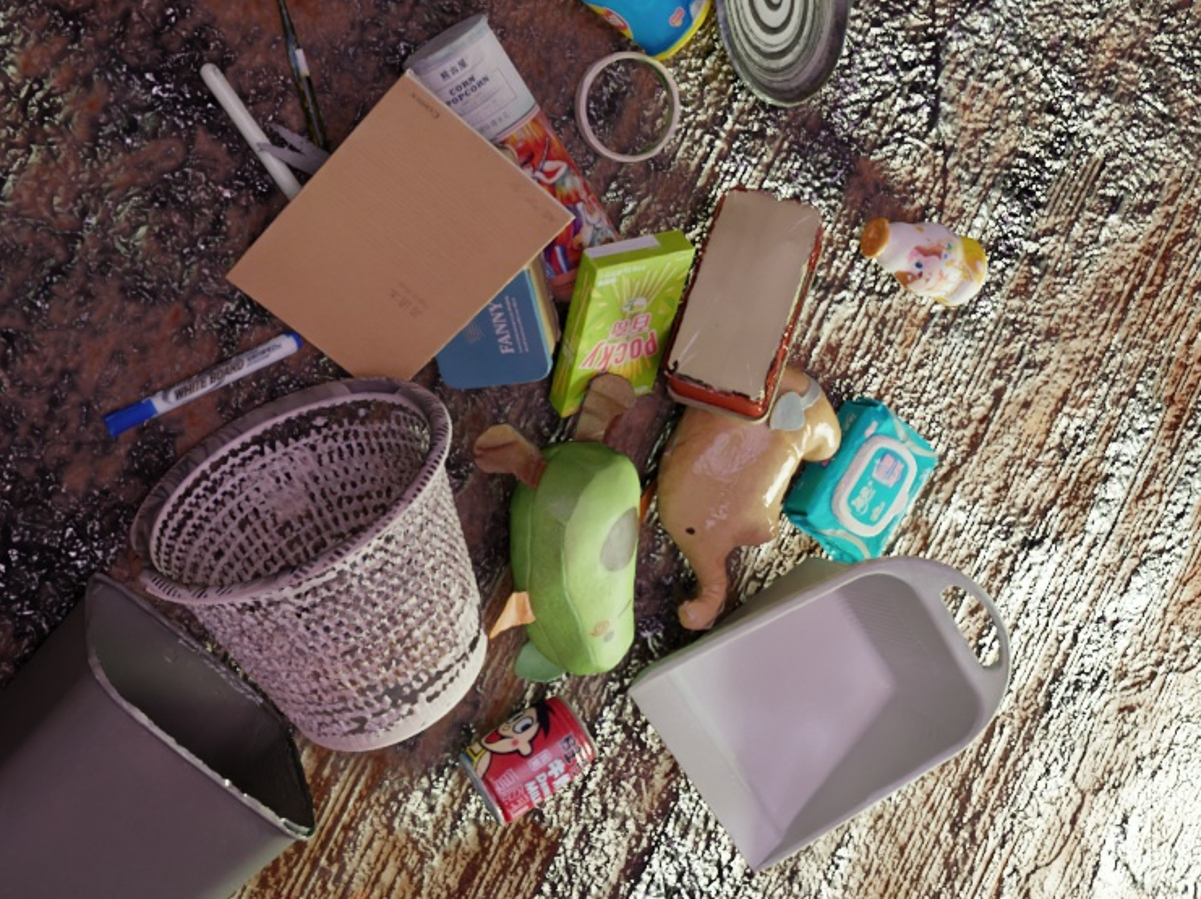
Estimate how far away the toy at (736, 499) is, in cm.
120.4
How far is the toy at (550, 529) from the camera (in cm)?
113.7
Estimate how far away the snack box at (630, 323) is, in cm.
112.5
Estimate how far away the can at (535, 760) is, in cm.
117.0
